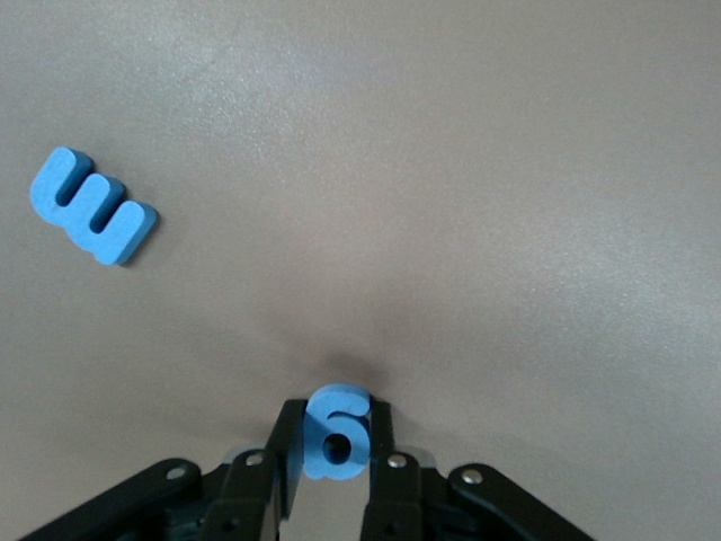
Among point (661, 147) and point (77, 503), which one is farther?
point (77, 503)

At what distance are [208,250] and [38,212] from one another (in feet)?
0.182

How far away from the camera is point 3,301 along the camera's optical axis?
6.06 inches

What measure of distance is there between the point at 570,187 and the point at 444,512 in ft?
0.351

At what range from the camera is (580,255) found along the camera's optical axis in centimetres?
14.8

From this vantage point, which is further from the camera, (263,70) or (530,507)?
(263,70)

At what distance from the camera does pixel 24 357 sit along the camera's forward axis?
157mm

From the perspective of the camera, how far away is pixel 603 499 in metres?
0.161

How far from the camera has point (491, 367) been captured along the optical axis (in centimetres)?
15.4

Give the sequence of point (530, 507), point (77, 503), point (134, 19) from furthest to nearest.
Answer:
point (77, 503)
point (134, 19)
point (530, 507)

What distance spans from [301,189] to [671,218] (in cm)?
12.5

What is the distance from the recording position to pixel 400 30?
0.138 metres

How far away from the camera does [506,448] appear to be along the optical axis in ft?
0.520

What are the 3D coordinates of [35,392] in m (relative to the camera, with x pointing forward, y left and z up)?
(0.159, 0.121, -0.043)

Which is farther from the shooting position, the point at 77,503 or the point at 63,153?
the point at 77,503

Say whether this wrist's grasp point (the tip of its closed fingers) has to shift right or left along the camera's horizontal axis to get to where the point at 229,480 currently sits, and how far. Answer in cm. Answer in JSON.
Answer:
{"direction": "left", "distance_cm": 2.3}

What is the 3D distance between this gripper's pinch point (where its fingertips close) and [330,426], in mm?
21

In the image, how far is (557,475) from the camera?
16.0 centimetres

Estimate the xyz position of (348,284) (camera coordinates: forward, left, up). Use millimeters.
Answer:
(151, 5, -3)

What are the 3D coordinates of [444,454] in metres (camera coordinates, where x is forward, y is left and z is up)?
(0.159, -0.029, -0.066)

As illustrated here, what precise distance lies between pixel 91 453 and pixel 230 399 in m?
0.058

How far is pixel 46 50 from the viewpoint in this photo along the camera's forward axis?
0.141m

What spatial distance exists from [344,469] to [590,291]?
0.104 m

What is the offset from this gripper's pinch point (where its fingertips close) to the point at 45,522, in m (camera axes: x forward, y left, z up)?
(0.002, 0.112, -0.033)

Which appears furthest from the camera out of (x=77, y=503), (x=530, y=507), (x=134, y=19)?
(x=77, y=503)

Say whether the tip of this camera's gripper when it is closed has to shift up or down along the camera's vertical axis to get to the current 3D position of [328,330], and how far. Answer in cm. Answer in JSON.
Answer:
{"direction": "up", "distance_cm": 4.3}

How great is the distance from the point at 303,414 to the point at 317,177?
8.1 cm
